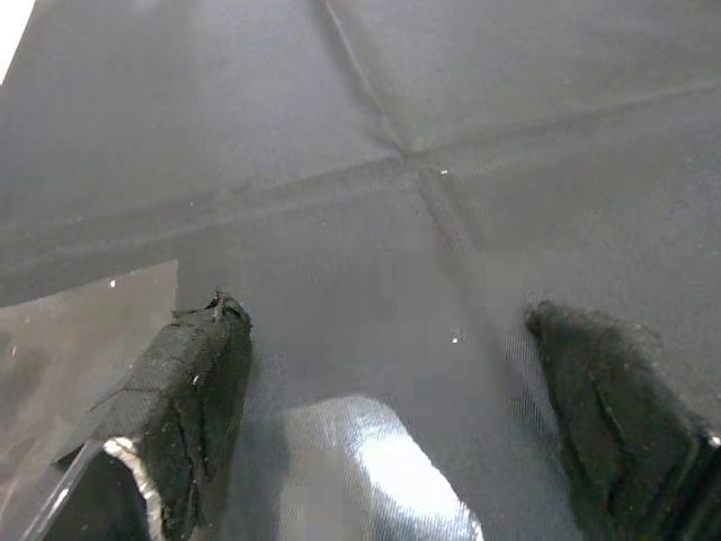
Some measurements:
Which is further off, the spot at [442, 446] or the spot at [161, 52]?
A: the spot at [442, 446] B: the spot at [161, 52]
B
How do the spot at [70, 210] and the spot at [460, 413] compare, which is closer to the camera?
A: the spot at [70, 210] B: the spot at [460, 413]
B
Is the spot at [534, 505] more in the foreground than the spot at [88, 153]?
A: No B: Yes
B
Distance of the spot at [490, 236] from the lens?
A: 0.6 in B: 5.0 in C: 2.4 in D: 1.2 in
B
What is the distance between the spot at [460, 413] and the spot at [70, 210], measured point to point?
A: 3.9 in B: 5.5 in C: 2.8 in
B
